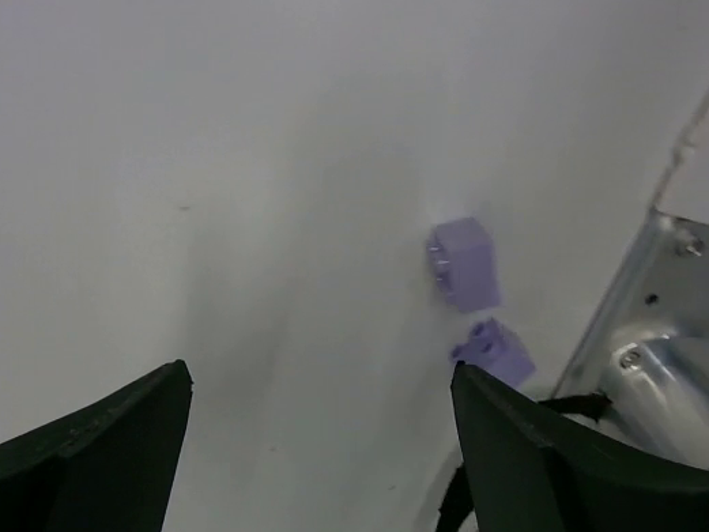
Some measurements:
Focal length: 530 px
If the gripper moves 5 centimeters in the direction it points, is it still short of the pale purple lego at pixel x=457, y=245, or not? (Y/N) Y
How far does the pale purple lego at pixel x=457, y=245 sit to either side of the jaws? right by 55 millimeters
